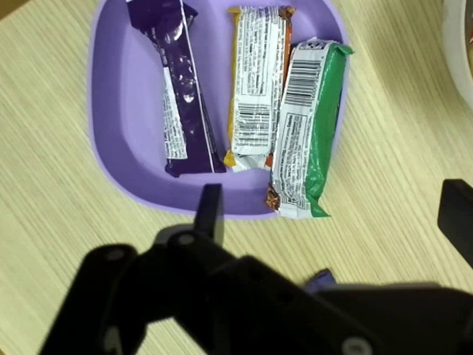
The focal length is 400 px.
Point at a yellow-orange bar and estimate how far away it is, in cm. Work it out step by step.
Position in the image: (255, 80)
Edge pixels: (256, 167), (261, 7)
Span in the image = sqrt((261 - 256)^2 + (167 - 7)^2) = 160 px
True span ≈ 11.9 cm
Depth = focal length * true span / span in the image = 400 * 11.9 / 160 = 29.8 cm
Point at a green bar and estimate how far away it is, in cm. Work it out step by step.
Position in the image: (305, 129)
Edge pixels: (295, 218), (322, 39)
Span in the image = sqrt((322 - 295)^2 + (218 - 39)^2) = 181 px
True span ≈ 13.0 cm
Depth = focal length * true span / span in the image = 400 * 13.0 / 181 = 28.7 cm
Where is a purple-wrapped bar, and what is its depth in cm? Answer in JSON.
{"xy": [183, 85], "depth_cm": 28.1}
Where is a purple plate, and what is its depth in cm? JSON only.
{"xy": [130, 96], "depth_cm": 31.8}
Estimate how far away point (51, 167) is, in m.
0.33
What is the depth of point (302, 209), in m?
0.29
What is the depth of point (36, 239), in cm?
35.1
